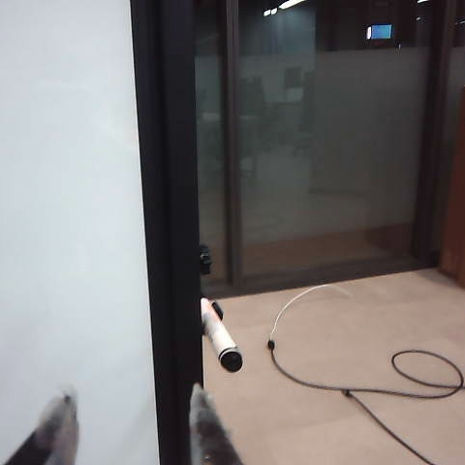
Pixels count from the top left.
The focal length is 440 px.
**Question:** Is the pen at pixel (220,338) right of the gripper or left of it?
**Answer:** That's right.

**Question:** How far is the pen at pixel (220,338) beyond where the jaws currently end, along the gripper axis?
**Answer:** About 166 mm, forward only.

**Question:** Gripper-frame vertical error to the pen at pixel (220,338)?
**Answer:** The gripper should go 147 mm down.

